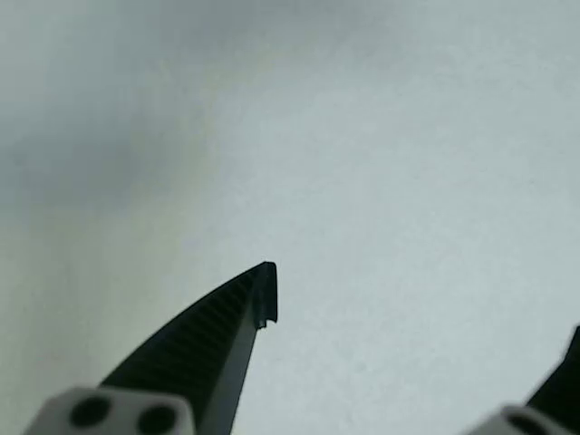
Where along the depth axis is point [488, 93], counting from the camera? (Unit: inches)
9.4 inches
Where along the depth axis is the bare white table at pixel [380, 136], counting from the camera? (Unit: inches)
9.2 inches
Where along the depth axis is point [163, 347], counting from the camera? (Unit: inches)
3.7 inches
